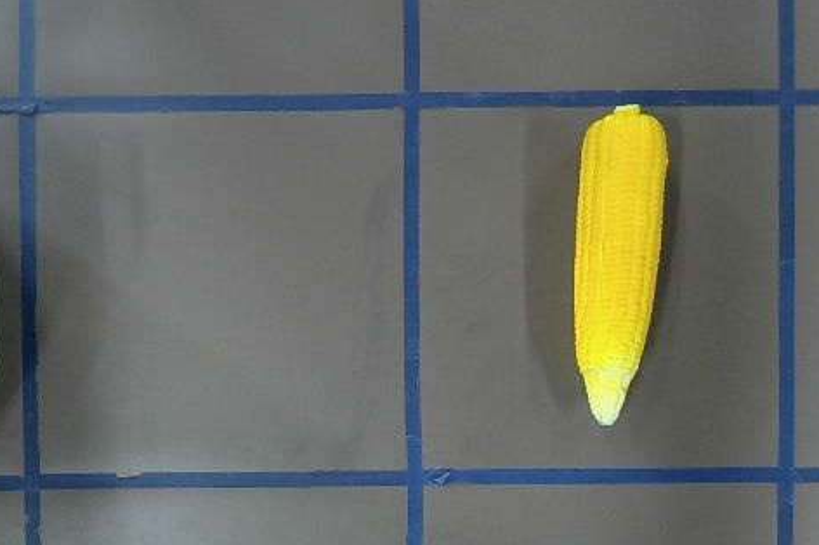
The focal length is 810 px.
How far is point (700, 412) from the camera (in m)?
0.515
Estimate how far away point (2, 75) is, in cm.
50.5
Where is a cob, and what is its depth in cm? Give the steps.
Location: (623, 160)
Edge pixels: (602, 424), (628, 106)
Size in pixels = √((628 − 602)² + (424 − 106)²) = 319 px
Real size ≈ 18.7 cm
Depth = focal length × real size / size in pixels = 810 × 18.7 / 319 = 47.5 cm
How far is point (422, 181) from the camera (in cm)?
50.8
